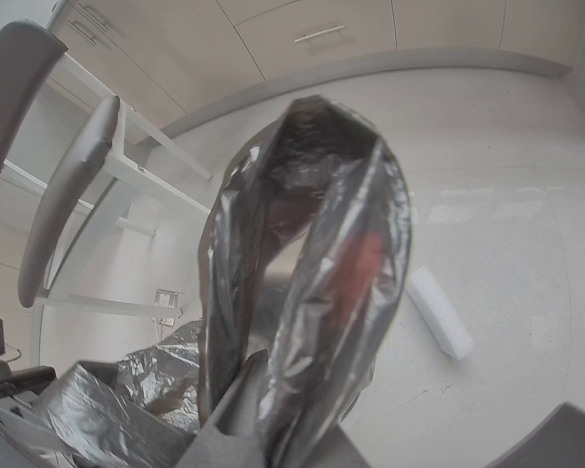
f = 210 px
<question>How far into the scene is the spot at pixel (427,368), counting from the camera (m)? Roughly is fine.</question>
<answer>I'd estimate 0.35 metres.</answer>
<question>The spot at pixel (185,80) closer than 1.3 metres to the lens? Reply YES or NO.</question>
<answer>YES</answer>
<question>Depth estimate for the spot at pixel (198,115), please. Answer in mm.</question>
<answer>Estimated at 829 millimetres.</answer>
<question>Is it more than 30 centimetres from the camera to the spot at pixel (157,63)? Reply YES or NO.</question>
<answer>YES</answer>
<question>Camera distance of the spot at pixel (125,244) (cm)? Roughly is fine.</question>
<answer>About 80 centimetres.</answer>
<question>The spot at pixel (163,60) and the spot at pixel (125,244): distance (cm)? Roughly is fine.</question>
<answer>Best guess: 79 centimetres.</answer>
